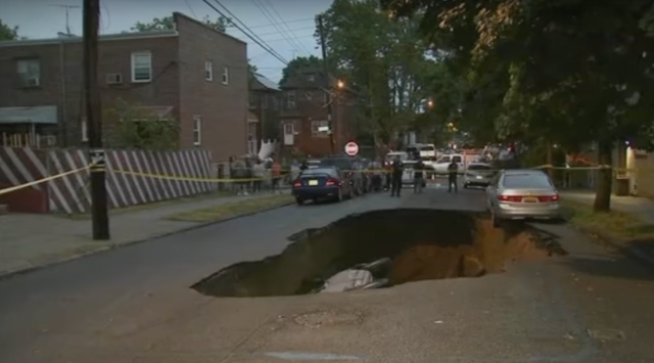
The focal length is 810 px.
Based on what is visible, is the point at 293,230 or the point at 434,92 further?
the point at 434,92

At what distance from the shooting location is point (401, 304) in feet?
32.3

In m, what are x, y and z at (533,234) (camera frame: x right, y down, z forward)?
(4.89, 1.25, 19.12)

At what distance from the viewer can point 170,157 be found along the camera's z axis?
103ft

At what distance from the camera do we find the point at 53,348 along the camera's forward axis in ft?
25.5

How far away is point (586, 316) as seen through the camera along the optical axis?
908 centimetres

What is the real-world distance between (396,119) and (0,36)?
1413 inches

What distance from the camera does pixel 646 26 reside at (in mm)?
9312

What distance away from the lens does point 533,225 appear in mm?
21172

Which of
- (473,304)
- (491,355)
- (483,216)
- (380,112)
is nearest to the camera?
(491,355)

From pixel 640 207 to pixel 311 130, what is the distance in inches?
2196

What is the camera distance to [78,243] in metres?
16.5

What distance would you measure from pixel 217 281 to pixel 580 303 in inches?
214

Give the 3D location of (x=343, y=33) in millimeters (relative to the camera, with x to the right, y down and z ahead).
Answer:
(1431, -12577, 68750)

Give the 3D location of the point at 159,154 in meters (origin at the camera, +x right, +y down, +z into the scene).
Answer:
(-6.23, -0.99, 30.20)

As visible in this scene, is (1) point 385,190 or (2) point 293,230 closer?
(2) point 293,230

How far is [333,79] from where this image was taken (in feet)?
245

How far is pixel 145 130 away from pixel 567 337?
26498mm

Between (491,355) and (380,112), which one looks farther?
(380,112)

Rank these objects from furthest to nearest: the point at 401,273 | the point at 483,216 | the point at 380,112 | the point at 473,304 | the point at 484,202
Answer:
the point at 380,112 → the point at 484,202 → the point at 483,216 → the point at 401,273 → the point at 473,304

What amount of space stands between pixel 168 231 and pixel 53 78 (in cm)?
2290

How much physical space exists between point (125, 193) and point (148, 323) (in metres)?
18.4

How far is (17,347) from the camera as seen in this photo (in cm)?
781
